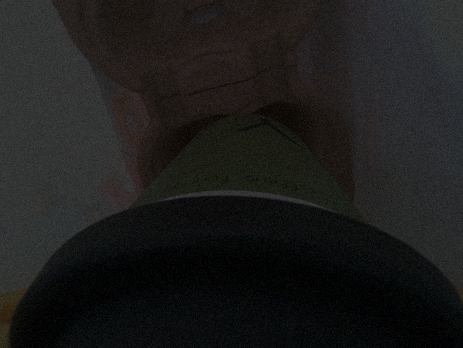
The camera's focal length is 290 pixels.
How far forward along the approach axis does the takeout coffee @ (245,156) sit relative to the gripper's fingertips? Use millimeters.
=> Roughly 9 mm
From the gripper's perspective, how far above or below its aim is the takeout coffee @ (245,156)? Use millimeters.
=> 41 mm up
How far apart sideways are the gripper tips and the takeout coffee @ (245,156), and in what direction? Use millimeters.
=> 4 mm right
